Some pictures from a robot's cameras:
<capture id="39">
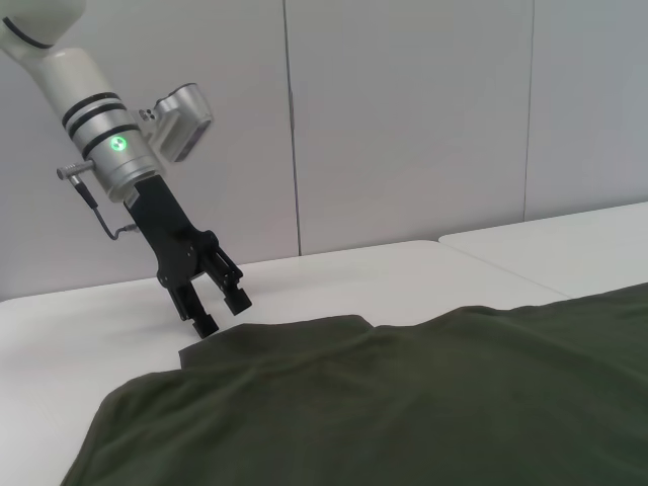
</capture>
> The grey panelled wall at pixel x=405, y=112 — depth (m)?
0.866m
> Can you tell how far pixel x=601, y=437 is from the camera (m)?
0.397m
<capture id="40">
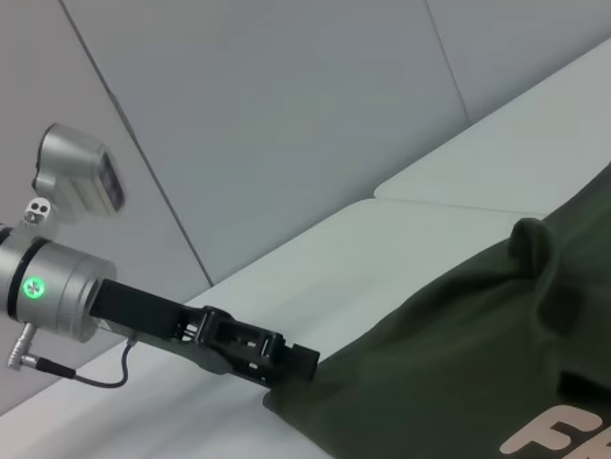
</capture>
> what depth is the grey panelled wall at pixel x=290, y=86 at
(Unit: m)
0.902m
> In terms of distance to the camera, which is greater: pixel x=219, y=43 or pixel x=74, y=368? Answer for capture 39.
pixel x=219, y=43
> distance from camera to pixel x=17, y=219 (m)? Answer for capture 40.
0.784m
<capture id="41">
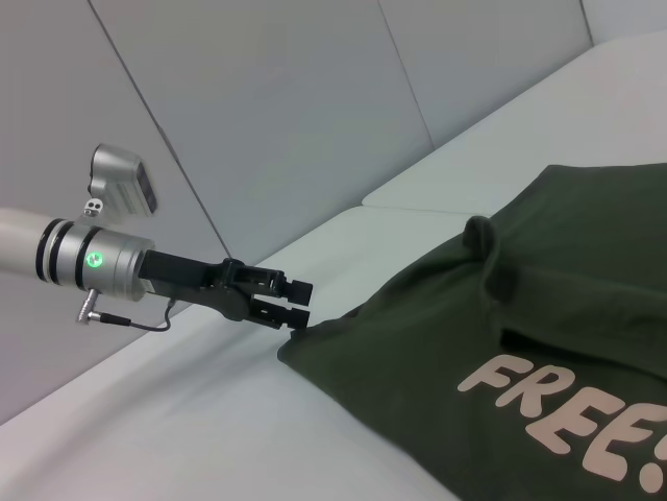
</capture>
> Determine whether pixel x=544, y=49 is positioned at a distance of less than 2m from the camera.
yes
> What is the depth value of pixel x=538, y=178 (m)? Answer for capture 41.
0.724m
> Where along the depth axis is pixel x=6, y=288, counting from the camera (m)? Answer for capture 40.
0.534m
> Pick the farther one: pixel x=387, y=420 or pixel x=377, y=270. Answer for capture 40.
pixel x=377, y=270
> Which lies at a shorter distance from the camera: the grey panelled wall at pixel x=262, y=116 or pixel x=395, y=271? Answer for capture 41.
pixel x=395, y=271
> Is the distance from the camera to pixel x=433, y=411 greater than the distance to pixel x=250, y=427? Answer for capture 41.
no
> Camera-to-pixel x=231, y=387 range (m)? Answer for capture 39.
0.472m
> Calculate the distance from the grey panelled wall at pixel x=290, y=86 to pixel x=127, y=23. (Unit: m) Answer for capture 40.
0.186m
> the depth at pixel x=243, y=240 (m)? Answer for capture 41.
0.882m
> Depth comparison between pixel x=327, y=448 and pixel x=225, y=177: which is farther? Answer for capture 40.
pixel x=225, y=177
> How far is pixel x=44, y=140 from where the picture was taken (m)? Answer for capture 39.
0.703m
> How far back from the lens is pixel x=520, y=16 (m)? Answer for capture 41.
1.083m
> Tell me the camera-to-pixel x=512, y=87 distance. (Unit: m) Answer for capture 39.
0.922m
